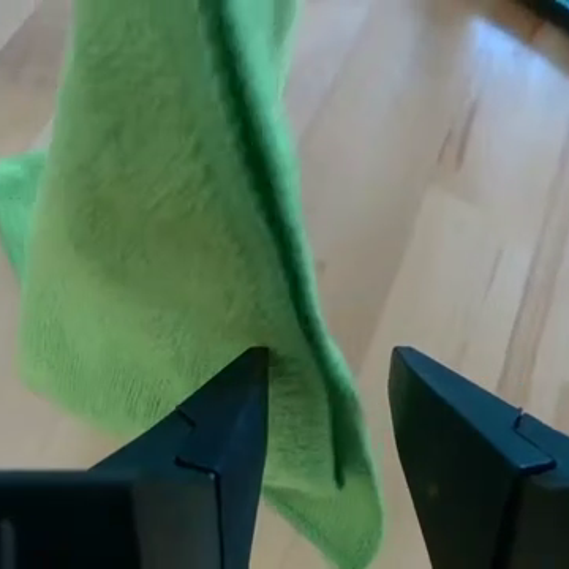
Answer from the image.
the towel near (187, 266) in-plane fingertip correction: 0.03 m left, 0.02 m up.
